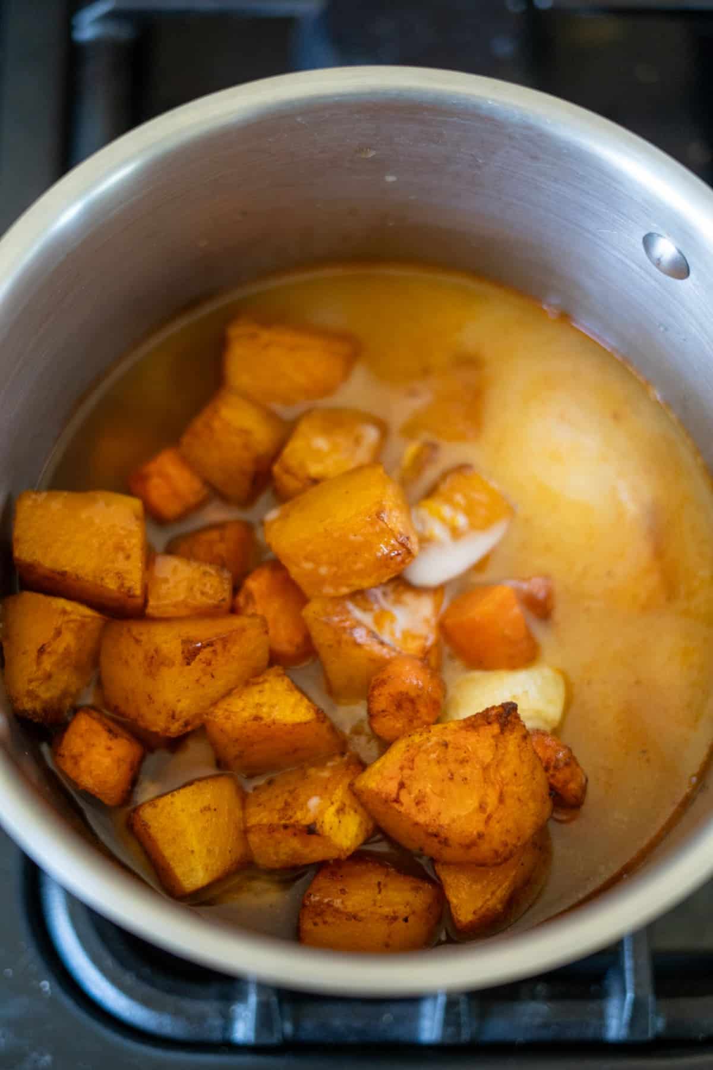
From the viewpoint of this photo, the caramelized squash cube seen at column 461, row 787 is 37.6 cm away.
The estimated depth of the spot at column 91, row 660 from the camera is 41.3 cm.
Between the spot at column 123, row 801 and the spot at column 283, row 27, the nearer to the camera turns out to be the spot at column 123, row 801.
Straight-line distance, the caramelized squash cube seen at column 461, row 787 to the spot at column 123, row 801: 8.7 cm.
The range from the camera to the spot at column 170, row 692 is 39.7 cm.
